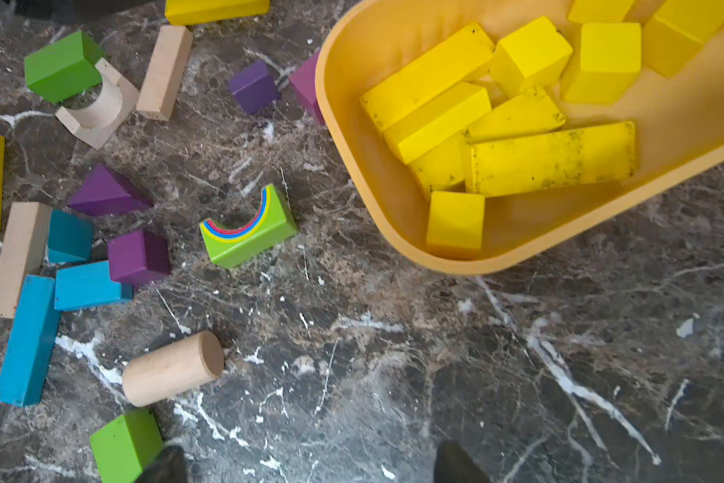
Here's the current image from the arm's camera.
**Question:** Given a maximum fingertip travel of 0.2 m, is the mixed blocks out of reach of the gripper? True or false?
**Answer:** True

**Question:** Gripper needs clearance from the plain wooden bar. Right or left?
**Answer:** right

